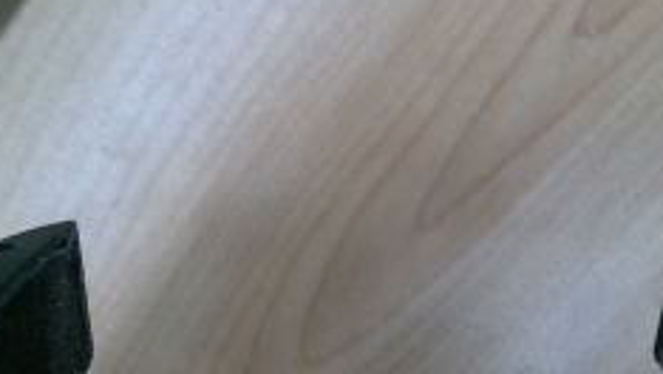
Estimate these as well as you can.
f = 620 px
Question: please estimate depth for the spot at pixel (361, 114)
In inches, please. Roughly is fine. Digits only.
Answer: 5

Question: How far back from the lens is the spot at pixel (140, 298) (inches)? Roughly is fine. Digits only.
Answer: 5

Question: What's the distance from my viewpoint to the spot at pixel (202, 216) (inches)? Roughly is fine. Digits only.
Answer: 5

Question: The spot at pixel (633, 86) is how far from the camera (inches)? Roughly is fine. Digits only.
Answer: 5

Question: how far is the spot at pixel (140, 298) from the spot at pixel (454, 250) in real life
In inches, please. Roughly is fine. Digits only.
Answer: 3

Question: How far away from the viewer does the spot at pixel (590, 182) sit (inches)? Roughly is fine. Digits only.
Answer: 5

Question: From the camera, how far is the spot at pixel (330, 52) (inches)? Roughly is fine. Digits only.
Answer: 5

